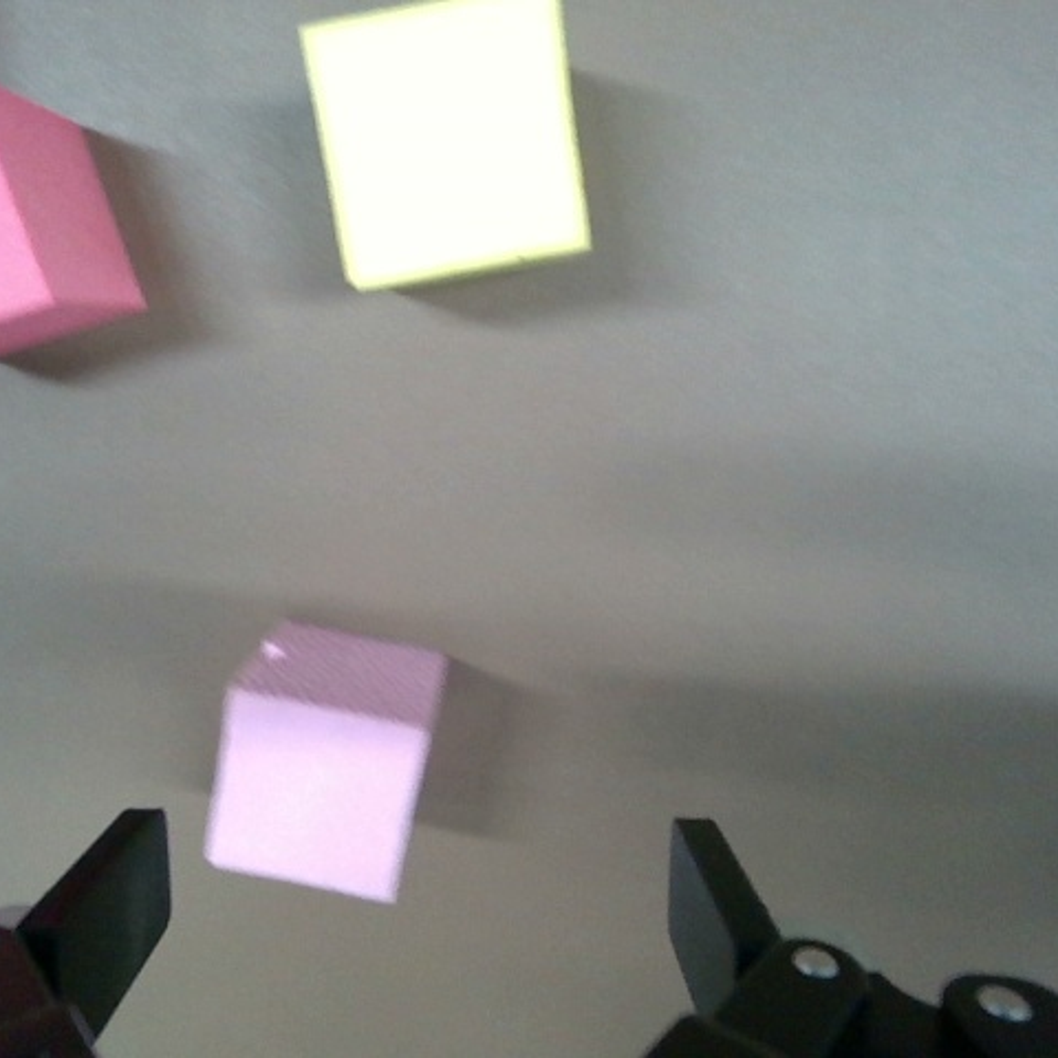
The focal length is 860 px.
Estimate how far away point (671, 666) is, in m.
0.304
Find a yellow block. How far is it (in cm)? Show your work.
Location: (446, 115)
Edge pixels: (324, 159), (572, 116)
Apparent size = √((572 - 324)² + (159 - 116)²) = 252 px
Physical size ≈ 6.0 cm
Distance = focal length × physical size / apparent size = 860 × 6.0 / 252 = 20.5 cm
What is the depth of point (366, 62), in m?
0.201
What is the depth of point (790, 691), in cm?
30.3
